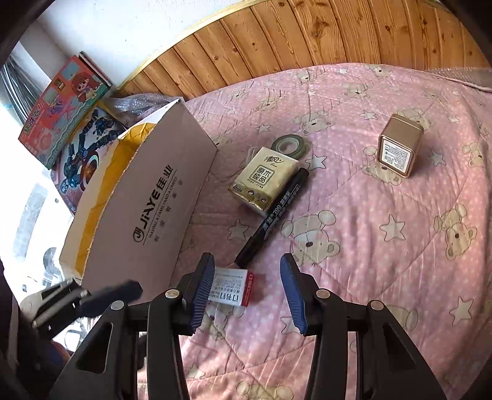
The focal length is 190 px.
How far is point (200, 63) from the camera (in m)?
0.439
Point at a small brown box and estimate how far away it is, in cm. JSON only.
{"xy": [398, 143], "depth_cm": 13.6}
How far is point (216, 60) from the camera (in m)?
0.420
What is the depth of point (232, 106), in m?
0.400
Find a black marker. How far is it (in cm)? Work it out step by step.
Position in the image: (296, 182)
Endpoints: (238, 266), (305, 169)
Size in pixels = sqrt((305 - 238)^2 + (266 - 169)^2) = 118 px
Physical size: about 13.4 cm
Depth = focal length * physical size / size in pixels = 190 * 13.4 / 118 = 21.6 cm
